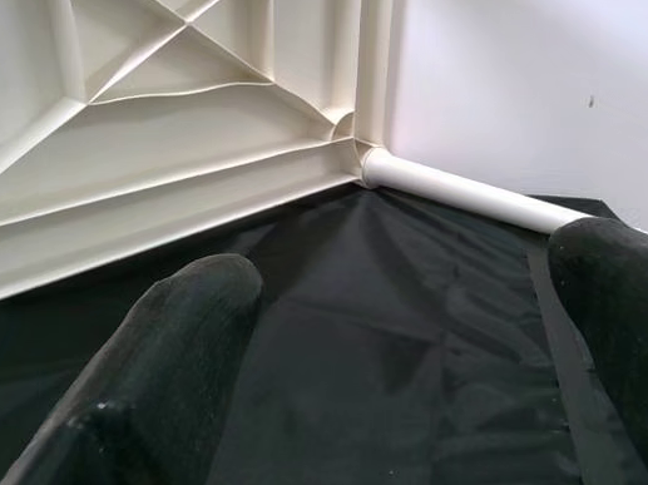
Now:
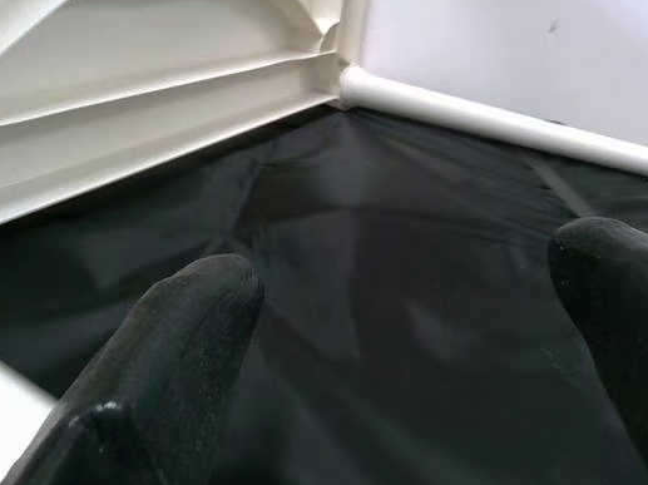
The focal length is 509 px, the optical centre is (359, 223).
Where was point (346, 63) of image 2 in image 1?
[368, 145]
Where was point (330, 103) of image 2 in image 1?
[354, 182]
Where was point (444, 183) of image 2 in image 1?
[419, 274]
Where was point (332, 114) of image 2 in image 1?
[355, 193]
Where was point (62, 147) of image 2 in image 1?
[61, 238]
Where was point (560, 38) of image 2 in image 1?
[603, 113]
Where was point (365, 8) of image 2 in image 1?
[391, 92]
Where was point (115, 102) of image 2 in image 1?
[112, 199]
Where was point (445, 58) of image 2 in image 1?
[475, 136]
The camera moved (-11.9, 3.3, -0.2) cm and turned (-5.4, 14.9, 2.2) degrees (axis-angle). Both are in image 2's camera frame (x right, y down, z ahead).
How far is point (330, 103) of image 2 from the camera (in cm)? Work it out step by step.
Same point in image 1: (354, 182)
Lens distortion: small
Without the rotation = (354, 182) rotated by (5.4, -14.9, -2.2) degrees = (215, 133)
Parallax in x = 215 - 330 = -115 px
Pixels from centre = 215 - 359 = -144 px
Depth = (focal length · move right - pixels from centre · move ahead) / parallax = (509 · (-11.9) - (-144) · (-0.2)) / (-115) = (-6057.1 - 28.8) / (-115) = -6085.9 / (-115) = 52.9 cm
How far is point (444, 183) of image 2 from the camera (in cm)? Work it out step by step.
Same point in image 1: (419, 274)
Lens distortion: small
Without the rotation = (419, 274) rotated by (5.4, -14.9, -2.2) degrees = (287, 226)
Parallax in x = 287 - 444 = -157 px
Pixels from centre = 287 - 359 = -72 px
Depth = (focal length · move right - pixels from centre · move ahead) / parallax = (509 · (-11.9) - (-72) · (-0.2)) / (-157) = (-6057.1 - 14.4) / (-157) = -6071.5 / (-157) = 38.7 cm
